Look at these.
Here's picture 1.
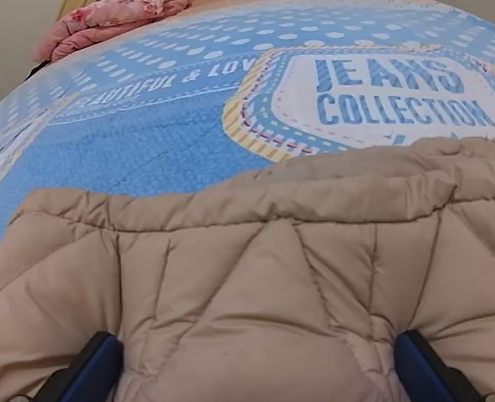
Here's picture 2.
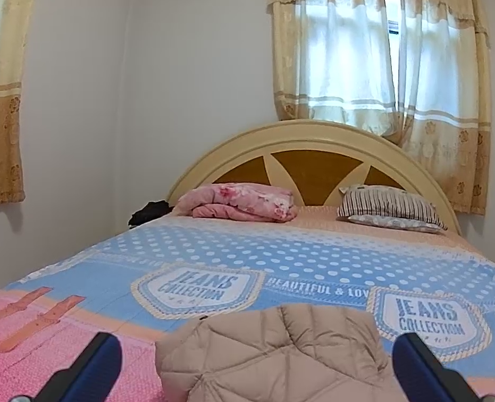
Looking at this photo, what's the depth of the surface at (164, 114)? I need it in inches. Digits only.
87.1
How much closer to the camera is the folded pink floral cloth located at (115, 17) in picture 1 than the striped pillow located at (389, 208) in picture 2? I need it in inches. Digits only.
28.1
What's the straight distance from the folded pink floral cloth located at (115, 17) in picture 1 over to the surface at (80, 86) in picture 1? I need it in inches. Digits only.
23.7
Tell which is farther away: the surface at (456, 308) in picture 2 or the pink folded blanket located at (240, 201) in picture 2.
pink folded blanket located at (240, 201) in picture 2
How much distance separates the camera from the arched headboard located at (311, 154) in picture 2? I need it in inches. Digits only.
78.0
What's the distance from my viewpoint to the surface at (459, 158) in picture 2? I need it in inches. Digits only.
69.7
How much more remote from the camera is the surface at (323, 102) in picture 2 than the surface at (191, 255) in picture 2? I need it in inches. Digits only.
37.7
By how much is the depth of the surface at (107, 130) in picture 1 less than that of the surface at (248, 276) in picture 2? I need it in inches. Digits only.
21.6
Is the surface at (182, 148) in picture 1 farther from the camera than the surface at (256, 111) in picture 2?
No
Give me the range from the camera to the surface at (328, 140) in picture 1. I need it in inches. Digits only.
9.8
